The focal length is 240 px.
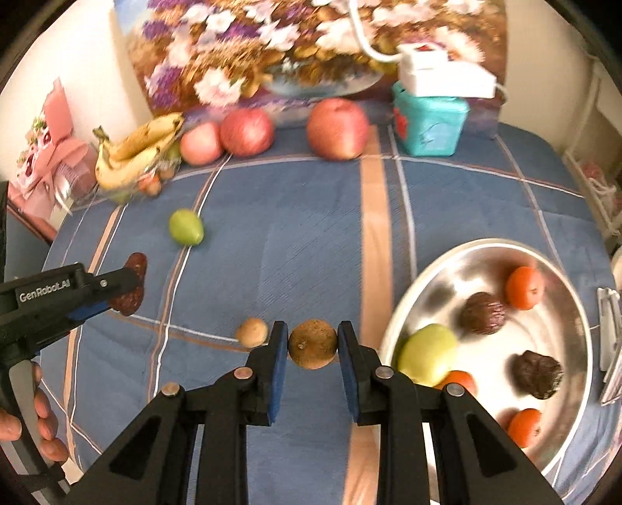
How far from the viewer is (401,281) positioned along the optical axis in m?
0.194

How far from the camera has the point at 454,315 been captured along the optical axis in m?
0.173

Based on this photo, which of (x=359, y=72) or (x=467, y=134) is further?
(x=467, y=134)

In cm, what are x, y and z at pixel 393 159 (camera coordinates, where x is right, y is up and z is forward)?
(10.1, 13.1, 25.8)

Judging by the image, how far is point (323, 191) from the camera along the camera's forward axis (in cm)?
24.9

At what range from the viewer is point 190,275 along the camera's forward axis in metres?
0.236

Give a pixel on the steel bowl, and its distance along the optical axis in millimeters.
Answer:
[427, 272], 164 millimeters

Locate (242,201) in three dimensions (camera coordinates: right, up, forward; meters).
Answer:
(-0.079, 0.077, 0.265)

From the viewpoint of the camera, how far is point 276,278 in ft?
0.707

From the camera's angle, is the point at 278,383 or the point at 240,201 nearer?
the point at 278,383

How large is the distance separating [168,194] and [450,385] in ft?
1.290

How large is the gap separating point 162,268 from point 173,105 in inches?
11.39

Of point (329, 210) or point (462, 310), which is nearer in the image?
point (462, 310)

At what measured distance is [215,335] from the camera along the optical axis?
0.202m

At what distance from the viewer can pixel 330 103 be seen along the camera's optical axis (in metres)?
0.231

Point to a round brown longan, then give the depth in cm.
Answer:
(311, 343), 11.2 cm

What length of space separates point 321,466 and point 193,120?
494 millimetres

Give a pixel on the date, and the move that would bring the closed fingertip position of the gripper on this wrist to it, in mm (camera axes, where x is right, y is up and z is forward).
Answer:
(132, 302), offset (-138, 9, 15)

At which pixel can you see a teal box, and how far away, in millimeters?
(427, 120), 208 millimeters

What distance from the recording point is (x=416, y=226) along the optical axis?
0.209 metres

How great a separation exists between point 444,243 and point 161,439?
239 mm
